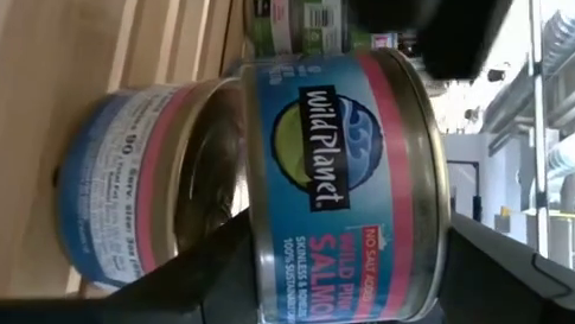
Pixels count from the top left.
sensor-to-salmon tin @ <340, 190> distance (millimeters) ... 84
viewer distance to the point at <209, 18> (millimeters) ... 207
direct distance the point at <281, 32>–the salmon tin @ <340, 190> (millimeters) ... 181
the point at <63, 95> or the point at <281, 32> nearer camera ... point at <63, 95>
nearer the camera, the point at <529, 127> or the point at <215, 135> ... point at <215, 135>
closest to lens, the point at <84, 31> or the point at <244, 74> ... point at <244, 74>
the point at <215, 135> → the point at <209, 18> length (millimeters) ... 108
